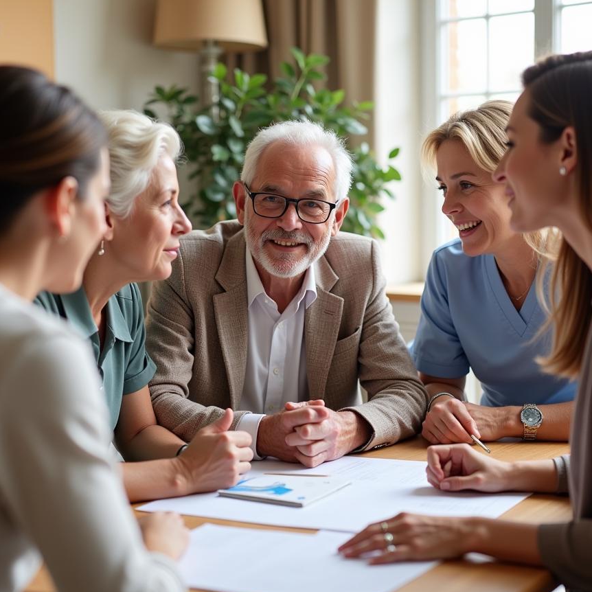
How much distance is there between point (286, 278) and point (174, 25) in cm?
213

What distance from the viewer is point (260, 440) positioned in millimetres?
1884

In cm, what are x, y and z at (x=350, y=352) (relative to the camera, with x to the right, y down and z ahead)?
(13, 14, 226)

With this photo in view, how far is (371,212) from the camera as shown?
13.1 feet

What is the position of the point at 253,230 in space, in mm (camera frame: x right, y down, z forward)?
(-107, -163, 2276)

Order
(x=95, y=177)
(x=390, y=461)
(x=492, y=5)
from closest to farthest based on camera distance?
(x=95, y=177), (x=390, y=461), (x=492, y=5)

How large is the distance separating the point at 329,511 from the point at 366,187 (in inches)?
100

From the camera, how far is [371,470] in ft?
5.85

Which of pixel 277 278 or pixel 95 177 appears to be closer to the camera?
pixel 95 177

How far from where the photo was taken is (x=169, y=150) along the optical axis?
1.94m

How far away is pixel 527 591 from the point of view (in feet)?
3.90

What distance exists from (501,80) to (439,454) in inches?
114

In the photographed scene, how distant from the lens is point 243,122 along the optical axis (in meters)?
3.93

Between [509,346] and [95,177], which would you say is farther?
[509,346]

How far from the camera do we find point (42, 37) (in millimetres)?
3945

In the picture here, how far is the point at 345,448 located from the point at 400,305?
85.2 inches

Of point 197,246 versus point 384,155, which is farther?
point 384,155

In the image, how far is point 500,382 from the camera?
2336 millimetres

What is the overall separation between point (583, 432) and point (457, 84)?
3210 mm

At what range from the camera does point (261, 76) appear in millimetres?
3890

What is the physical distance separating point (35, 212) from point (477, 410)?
1.27 m

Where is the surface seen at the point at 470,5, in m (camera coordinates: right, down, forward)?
(0.80, -1.33, 4.18)

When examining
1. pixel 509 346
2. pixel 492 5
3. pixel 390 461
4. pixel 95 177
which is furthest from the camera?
pixel 492 5
